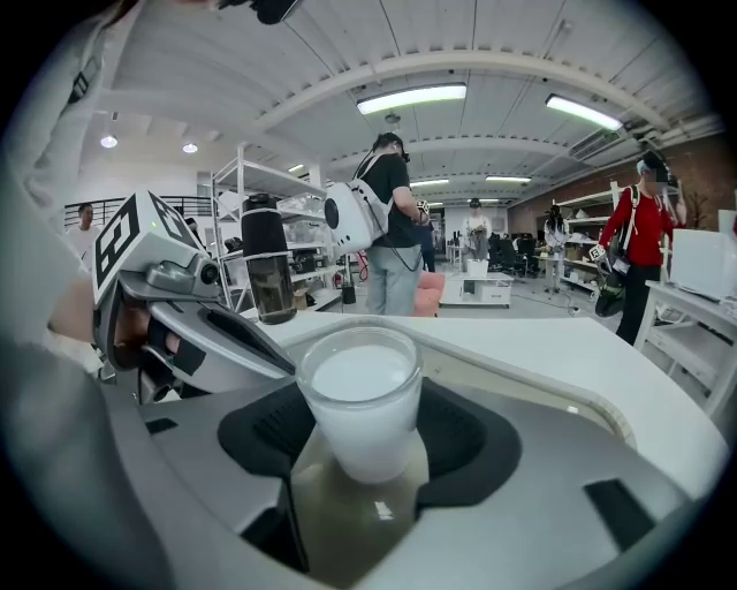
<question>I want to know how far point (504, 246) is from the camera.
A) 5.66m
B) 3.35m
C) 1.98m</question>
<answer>B</answer>
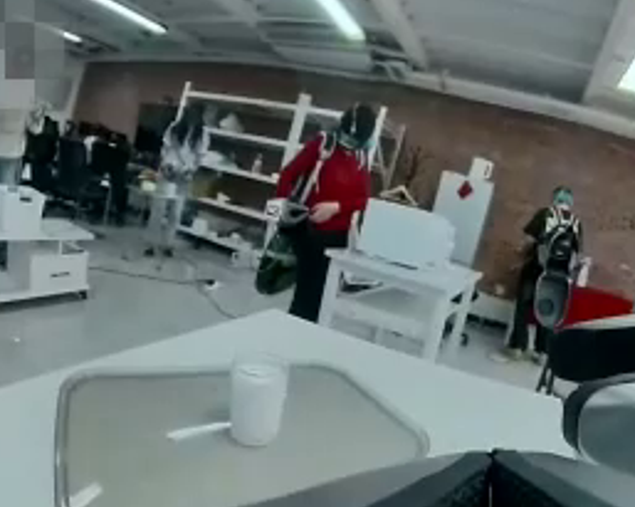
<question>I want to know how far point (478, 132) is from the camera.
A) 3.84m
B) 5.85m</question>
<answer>A</answer>
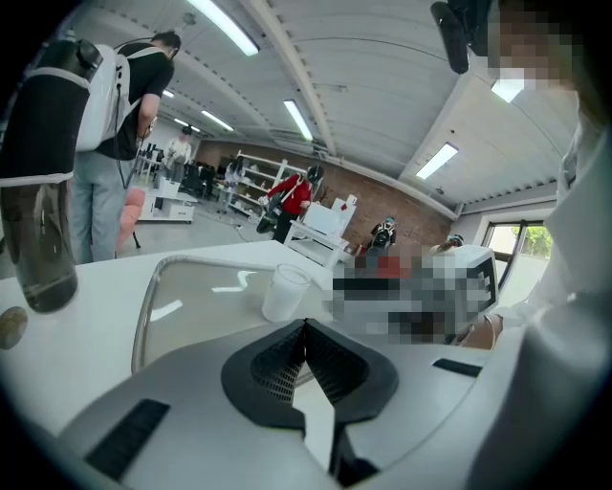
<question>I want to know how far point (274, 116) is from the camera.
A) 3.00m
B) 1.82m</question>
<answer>A</answer>
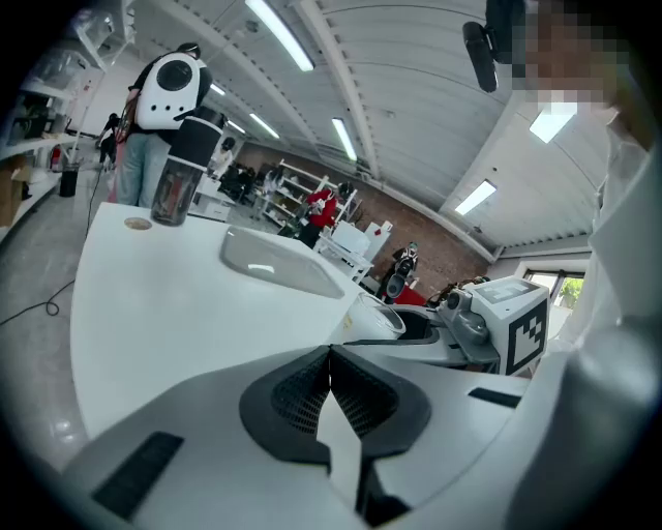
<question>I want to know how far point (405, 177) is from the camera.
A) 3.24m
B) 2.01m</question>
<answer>A</answer>
